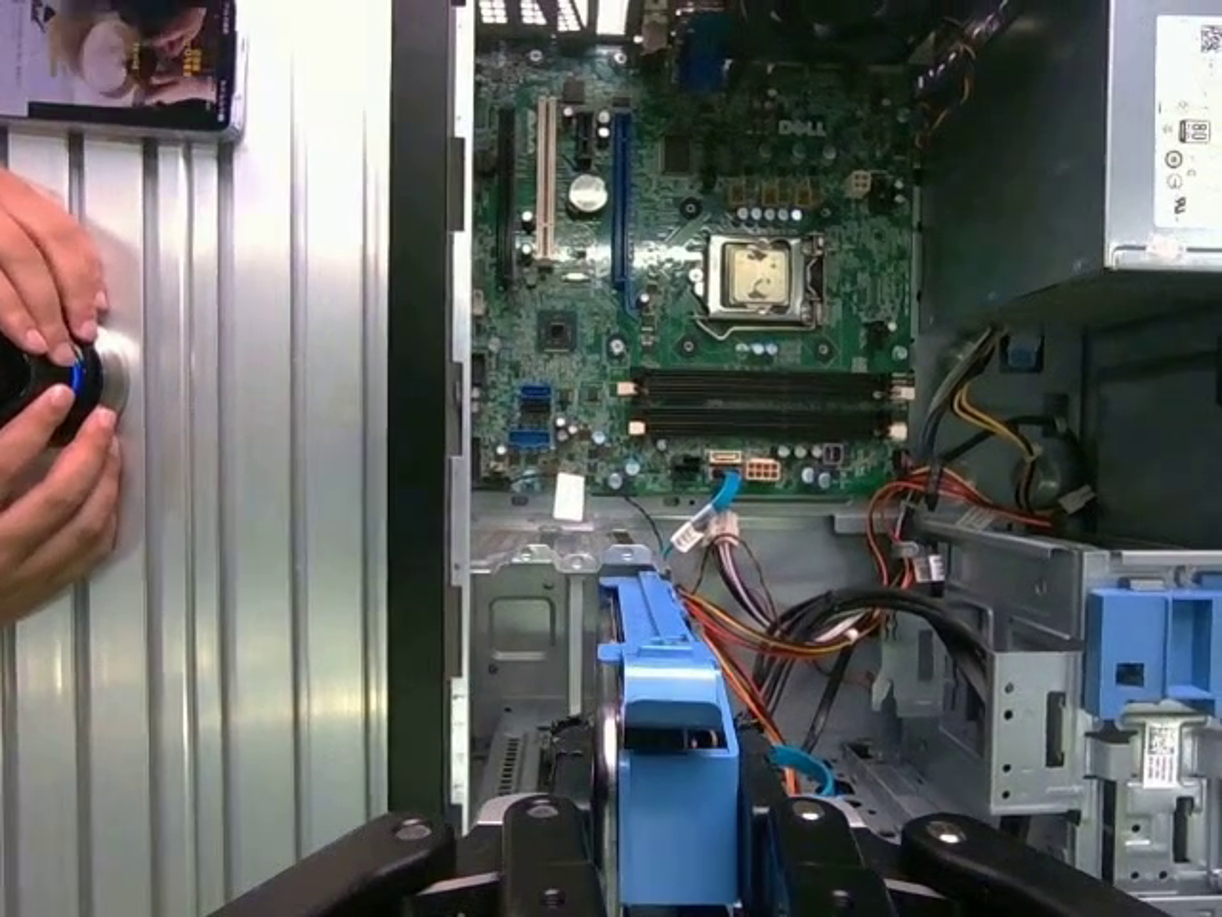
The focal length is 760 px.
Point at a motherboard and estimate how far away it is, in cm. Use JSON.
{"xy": [707, 287], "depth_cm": 41.1}
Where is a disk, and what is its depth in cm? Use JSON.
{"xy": [669, 734], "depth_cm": 13.4}
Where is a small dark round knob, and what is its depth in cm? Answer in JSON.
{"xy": [48, 373], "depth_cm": 37.5}
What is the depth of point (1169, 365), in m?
0.37
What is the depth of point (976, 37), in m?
0.37
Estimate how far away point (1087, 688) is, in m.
0.28
